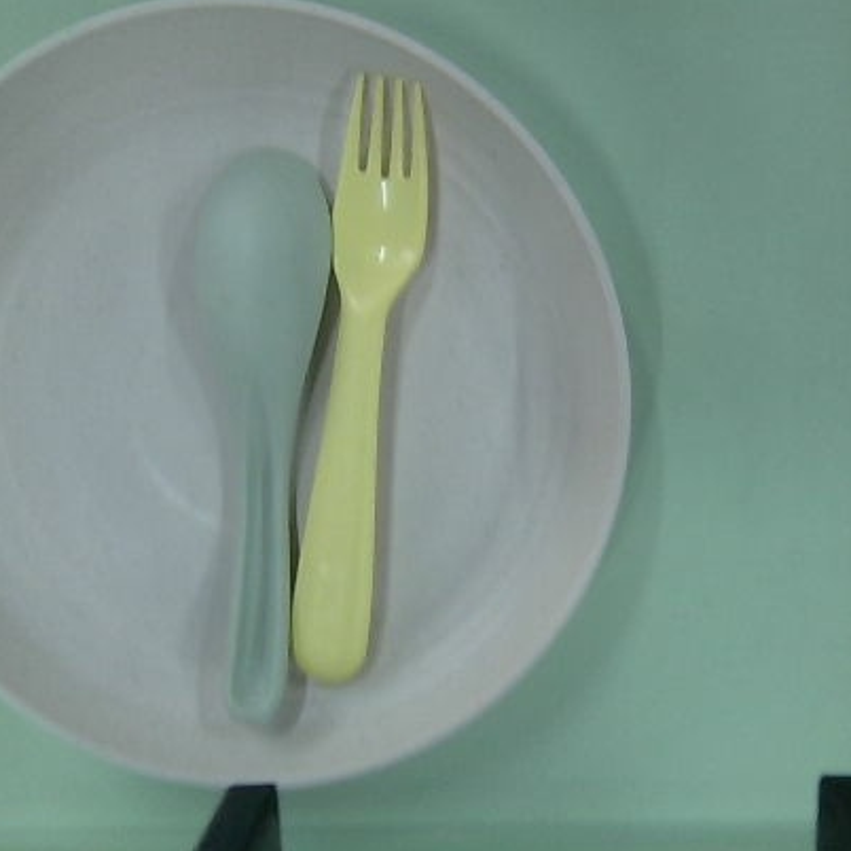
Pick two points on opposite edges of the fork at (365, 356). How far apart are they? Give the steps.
True size ≈ 16.7 cm
Edge pixels: (332, 683), (394, 79)
Size in pixels = sqrt((394 - 332)^2 + (683 - 79)^2) = 607 px
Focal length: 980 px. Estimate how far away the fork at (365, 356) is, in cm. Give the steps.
Depth = focal length * true size / size in pixels = 980 * 16.7 / 607 = 27.0 cm
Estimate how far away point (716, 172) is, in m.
0.273
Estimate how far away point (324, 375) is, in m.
0.276
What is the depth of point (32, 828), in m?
0.293
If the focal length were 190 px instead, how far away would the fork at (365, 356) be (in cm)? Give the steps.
Depth = focal length * true size / size in pixels = 190 * 16.7 / 607 = 5.2 cm
